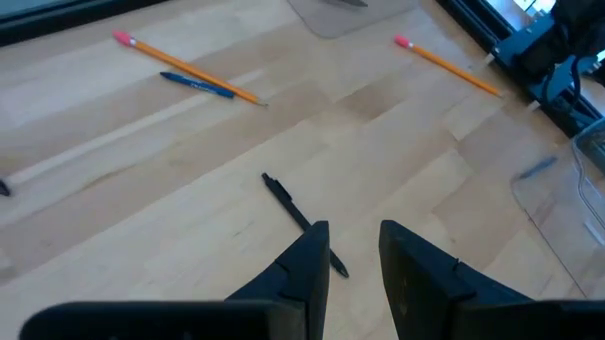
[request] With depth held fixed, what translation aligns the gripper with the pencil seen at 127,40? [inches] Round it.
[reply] 10 in to the left / 3 in up
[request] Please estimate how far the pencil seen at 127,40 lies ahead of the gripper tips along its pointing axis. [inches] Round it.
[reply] 13 in
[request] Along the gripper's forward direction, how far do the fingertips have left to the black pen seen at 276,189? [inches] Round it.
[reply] 10 in
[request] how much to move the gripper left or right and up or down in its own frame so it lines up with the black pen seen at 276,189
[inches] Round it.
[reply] 2 in to the left / 3 in down
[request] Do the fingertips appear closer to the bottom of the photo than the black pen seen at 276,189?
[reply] yes
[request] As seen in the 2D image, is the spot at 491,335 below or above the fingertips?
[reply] below
